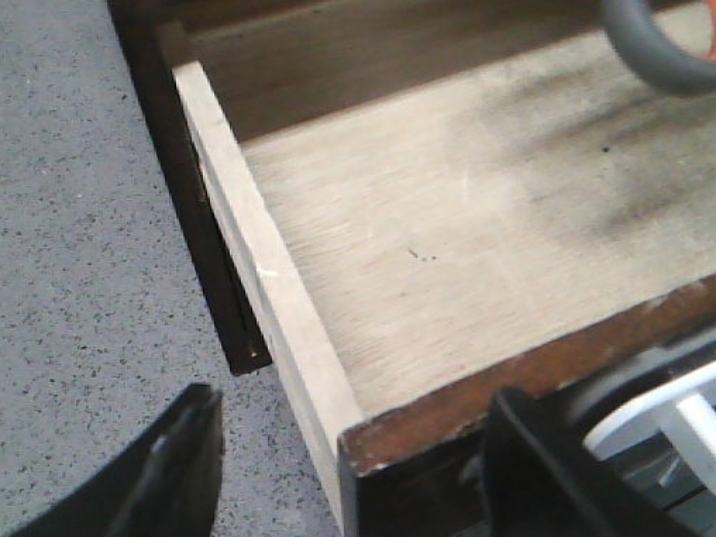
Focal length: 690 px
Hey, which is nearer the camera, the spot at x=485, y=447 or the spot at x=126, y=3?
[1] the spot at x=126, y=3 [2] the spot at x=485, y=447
2
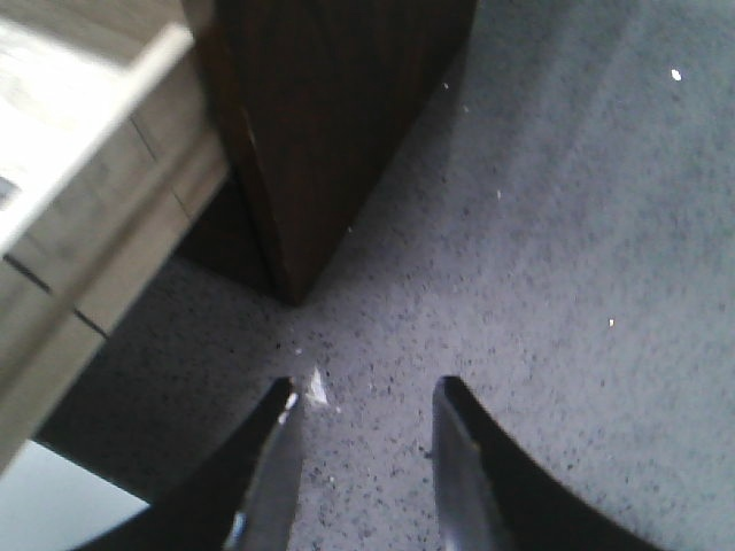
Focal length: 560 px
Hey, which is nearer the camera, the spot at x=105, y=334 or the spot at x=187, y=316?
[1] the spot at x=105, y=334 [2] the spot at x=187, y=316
1
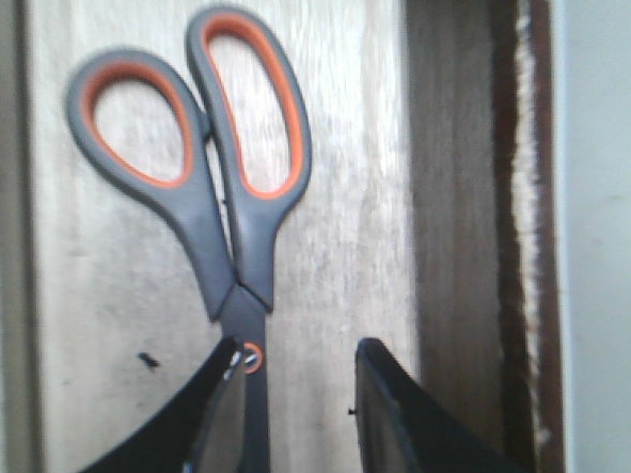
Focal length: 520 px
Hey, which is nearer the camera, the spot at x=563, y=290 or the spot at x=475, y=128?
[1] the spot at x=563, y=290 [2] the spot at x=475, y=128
1
